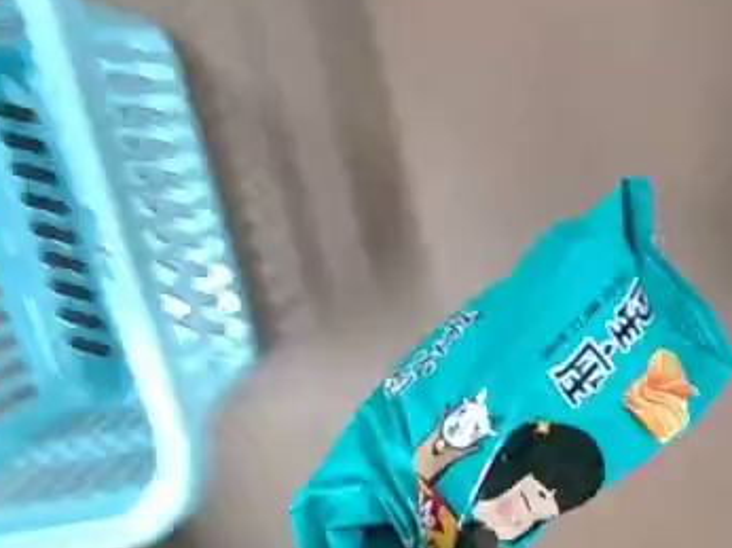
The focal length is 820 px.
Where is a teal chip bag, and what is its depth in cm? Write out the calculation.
Location: (589, 356)
Endpoints: (426, 340), (589, 502)
Apparent size = sqrt((589 - 426)^2 + (502 - 340)^2) = 230 px
True size ≈ 4.3 cm
Distance from the camera = focal length * true size / apparent size = 820 * 4.3 / 230 = 15.3 cm
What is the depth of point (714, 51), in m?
0.501
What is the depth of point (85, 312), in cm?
57.3
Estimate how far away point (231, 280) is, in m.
0.530
